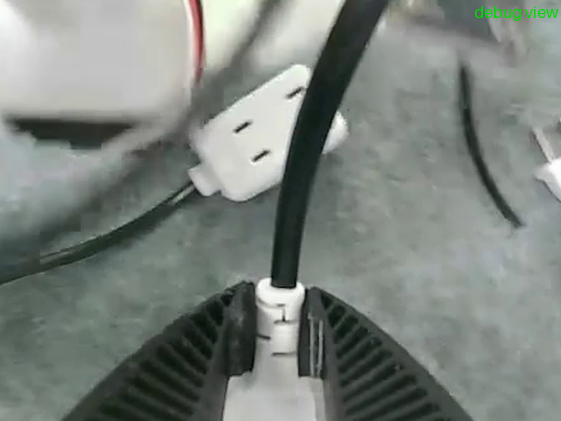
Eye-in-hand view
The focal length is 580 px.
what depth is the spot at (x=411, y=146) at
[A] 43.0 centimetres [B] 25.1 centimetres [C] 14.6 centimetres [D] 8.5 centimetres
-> [B]
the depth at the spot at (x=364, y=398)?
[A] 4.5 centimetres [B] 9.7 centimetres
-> [B]
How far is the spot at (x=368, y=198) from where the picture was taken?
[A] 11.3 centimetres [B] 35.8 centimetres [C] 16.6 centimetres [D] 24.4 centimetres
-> [D]
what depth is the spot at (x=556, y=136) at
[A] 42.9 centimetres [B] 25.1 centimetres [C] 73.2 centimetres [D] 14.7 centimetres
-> [B]
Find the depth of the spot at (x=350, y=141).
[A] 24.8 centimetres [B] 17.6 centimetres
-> [A]
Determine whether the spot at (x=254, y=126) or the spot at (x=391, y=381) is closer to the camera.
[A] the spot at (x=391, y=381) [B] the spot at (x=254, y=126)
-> [A]
